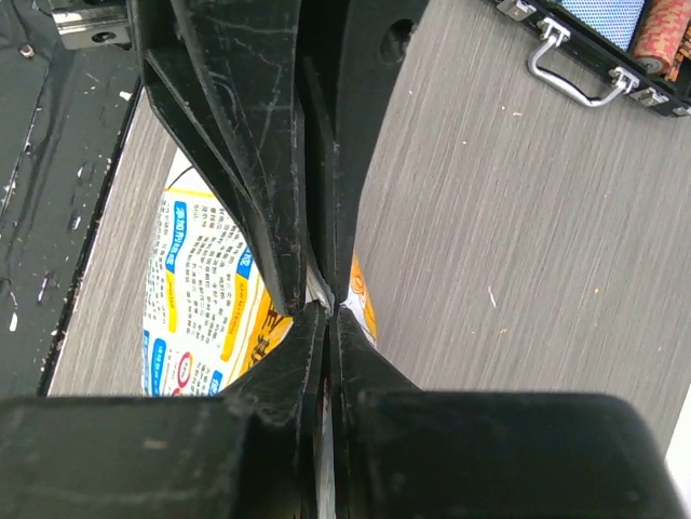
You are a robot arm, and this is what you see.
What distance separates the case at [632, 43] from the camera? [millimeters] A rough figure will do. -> 477 millimeters.
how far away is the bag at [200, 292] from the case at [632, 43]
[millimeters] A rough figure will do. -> 498 millimeters.
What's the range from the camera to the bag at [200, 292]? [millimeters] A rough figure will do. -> 235 millimeters.
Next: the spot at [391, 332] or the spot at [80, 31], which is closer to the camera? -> The spot at [80, 31].
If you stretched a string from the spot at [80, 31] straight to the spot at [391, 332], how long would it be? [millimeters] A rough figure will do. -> 384 millimeters.
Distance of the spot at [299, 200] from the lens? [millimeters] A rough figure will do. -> 110 millimeters.
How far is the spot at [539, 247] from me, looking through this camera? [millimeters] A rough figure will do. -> 500 millimeters.
